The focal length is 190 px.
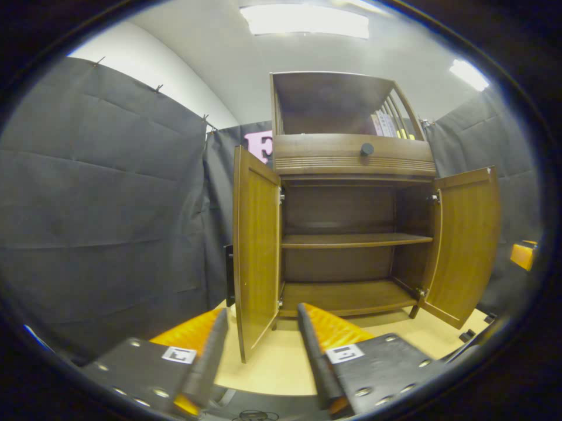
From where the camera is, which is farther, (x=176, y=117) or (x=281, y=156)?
(x=176, y=117)

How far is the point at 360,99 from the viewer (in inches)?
30.36

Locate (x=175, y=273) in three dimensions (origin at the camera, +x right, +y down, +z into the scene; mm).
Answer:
(-653, 462, 988)

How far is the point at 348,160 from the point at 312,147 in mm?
117

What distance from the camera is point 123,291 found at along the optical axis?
620 millimetres

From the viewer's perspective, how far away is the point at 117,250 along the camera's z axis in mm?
651

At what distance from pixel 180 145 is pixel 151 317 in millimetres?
1375

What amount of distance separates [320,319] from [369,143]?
1.759ft

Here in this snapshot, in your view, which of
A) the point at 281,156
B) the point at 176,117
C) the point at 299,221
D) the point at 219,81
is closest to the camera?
the point at 281,156

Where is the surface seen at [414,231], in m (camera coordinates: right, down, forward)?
(0.570, 0.097, 0.645)

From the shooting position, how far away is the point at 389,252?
80.2 cm

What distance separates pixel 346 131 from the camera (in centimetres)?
89.6

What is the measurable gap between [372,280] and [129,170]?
4.755ft

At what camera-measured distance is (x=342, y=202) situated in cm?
84.4

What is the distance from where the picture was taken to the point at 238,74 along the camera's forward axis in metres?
2.063

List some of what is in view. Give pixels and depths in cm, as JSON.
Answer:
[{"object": "brown wooden shoe cabinet", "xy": [354, 158], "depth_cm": 52.0}]

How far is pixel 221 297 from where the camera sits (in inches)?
47.33

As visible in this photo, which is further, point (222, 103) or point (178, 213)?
point (222, 103)
